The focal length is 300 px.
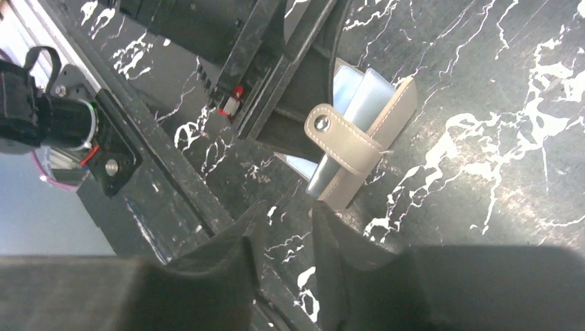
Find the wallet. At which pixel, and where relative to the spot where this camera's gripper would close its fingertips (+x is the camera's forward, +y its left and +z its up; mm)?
(362, 141), offset (15, -40, 34)

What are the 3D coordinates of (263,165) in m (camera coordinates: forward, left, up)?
(0.293, 0.029, 0.003)

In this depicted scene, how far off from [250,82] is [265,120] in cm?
2.4

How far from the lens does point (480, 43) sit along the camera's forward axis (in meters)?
0.226

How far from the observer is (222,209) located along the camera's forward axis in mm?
310

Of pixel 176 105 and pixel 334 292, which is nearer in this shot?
pixel 334 292

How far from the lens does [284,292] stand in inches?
11.01

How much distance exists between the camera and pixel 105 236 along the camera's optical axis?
1.219 ft

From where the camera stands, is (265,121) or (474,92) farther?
(474,92)

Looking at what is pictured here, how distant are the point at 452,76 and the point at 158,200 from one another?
0.323 m

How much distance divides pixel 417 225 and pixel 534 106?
0.119 meters

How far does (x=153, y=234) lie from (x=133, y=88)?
7.10 inches

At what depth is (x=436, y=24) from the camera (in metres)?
0.238

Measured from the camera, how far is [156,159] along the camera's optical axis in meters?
0.350

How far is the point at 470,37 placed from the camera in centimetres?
22.8

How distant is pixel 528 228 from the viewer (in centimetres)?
21.0

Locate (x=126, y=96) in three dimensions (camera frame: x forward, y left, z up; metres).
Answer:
(0.370, 0.208, 0.089)

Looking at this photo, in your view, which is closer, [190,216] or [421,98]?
[421,98]
